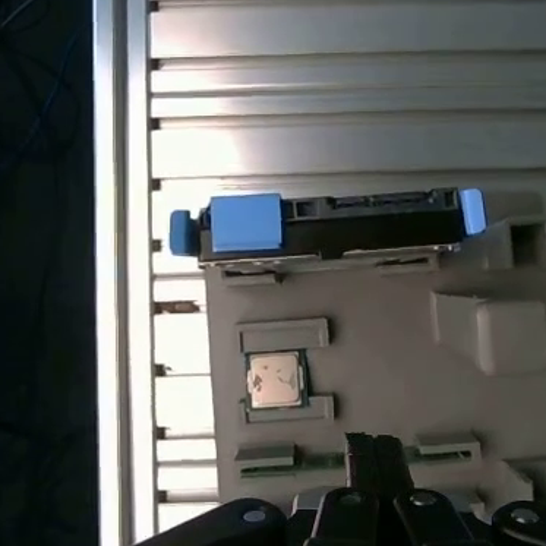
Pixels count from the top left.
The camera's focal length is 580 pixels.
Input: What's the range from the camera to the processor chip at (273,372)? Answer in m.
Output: 0.353
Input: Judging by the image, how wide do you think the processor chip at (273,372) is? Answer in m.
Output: 0.035
